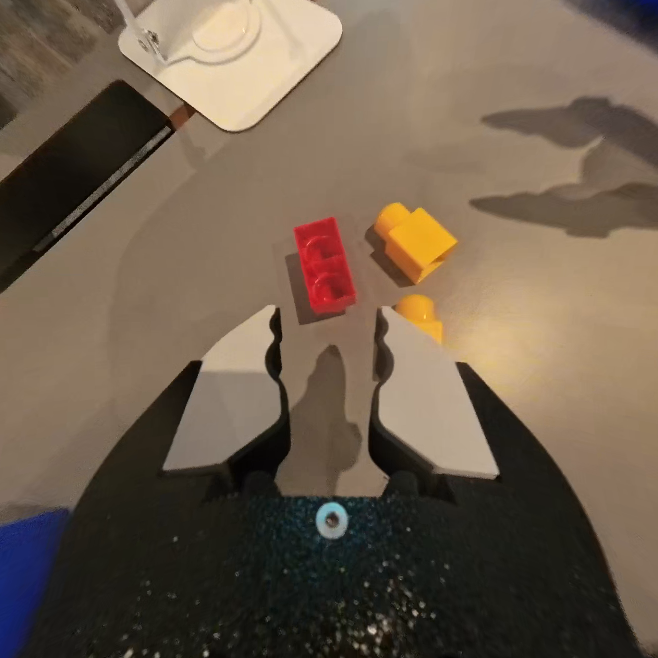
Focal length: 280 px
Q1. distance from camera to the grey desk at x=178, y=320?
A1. 24.1 cm

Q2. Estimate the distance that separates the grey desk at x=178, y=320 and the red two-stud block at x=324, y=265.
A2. 14.0 cm

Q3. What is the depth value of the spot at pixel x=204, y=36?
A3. 29.1 cm

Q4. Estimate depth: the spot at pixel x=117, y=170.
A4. 28.6 cm

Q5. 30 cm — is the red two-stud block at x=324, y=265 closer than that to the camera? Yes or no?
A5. yes

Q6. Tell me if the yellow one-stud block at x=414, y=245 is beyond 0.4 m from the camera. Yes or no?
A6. no

